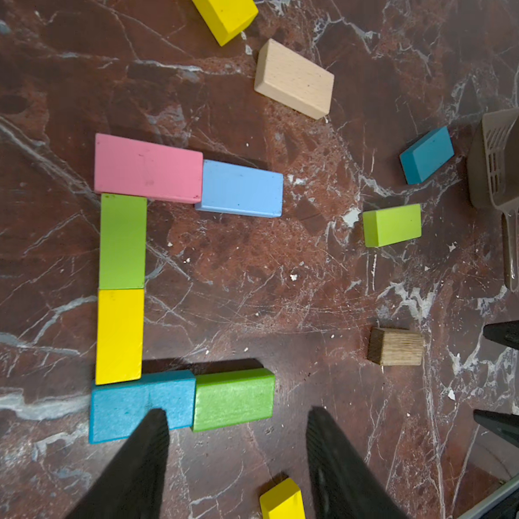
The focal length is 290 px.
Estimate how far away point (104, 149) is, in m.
0.157
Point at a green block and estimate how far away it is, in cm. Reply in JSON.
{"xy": [235, 395], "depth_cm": 19.9}
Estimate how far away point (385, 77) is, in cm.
27.0
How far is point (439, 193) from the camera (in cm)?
31.3
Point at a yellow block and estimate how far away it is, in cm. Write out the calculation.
Position in the image: (116, 352)
Endpoints: (118, 381), (121, 289)
Size in the image = sqrt((121 - 118)**2 + (381 - 289)**2) = 92 px
True size ~ 5.0 cm
Distance from the camera = focal length * true size / size in the image = 290 * 5.0 / 92 = 15.8 cm
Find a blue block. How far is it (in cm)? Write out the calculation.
Position in the image: (123, 402)
Endpoints: (90, 414), (194, 395)
Size in the image = sqrt((194 - 90)**2 + (414 - 395)**2) = 106 px
True size ~ 5.9 cm
Distance from the camera = focal length * true size / size in the image = 290 * 5.9 / 106 = 16.1 cm
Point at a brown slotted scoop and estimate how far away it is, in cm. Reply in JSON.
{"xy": [497, 157], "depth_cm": 35.9}
